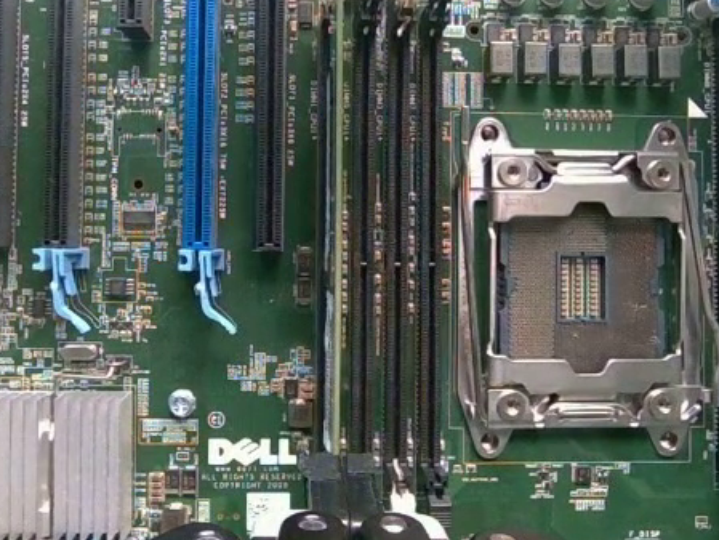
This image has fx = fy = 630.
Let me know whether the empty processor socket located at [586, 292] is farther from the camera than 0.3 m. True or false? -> false
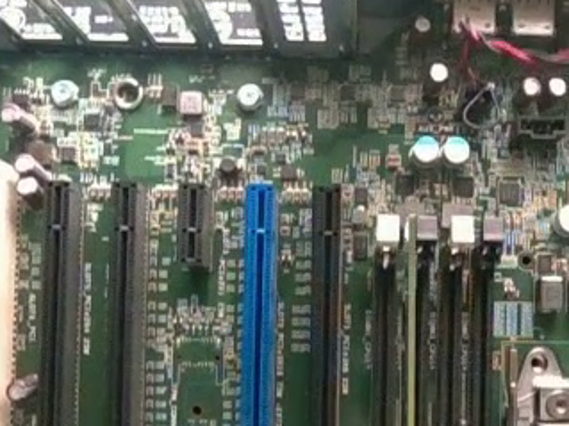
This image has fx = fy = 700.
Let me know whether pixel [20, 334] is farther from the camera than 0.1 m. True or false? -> true
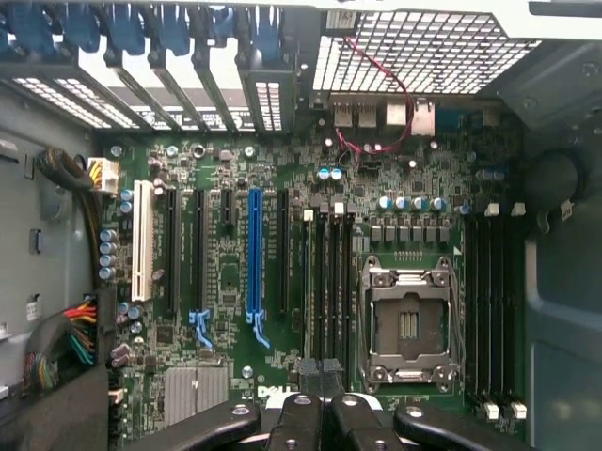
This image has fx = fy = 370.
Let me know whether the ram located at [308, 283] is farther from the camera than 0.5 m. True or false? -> false
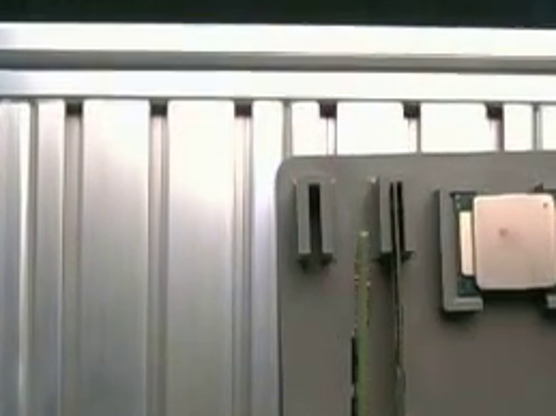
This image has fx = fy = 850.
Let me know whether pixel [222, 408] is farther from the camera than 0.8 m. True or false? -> false
